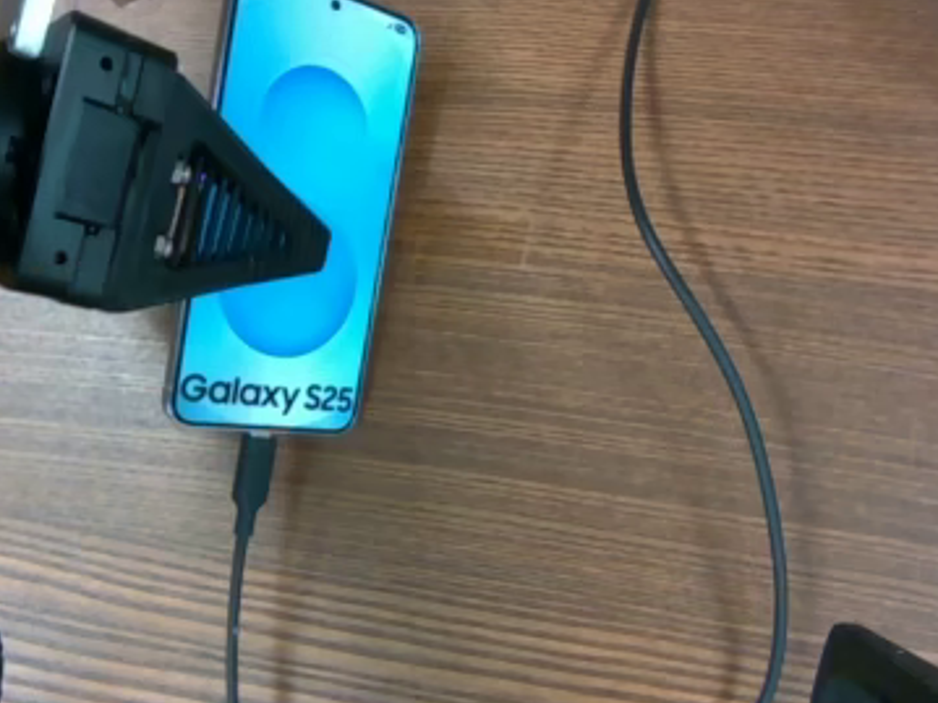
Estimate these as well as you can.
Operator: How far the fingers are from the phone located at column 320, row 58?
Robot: Distance is 220mm.
